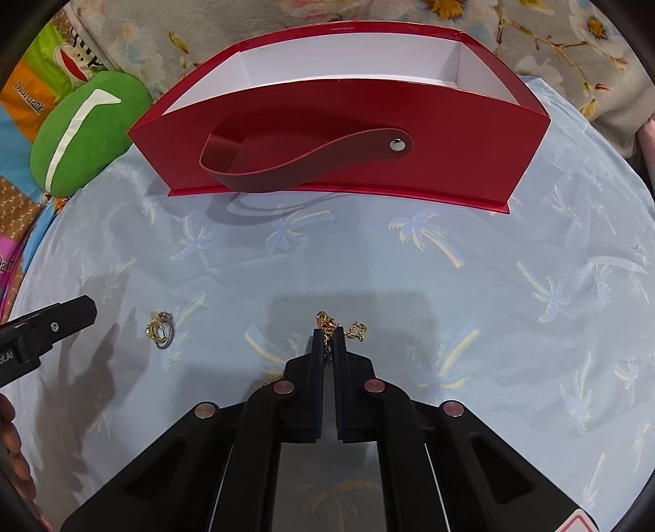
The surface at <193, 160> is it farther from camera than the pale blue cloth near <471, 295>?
yes
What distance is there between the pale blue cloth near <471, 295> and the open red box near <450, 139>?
9.6 centimetres
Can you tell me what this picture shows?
My black gripper is holding a gold-coloured chain over a pale blue patterned cloth, with a red box, a small ring-like piece of jewellery, a round green plush item and part of another gripper nearby.
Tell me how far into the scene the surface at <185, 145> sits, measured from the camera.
16.4 centimetres
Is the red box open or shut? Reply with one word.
Open
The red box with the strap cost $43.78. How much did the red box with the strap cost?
It cost $43.78.
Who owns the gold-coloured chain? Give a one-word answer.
Unknown
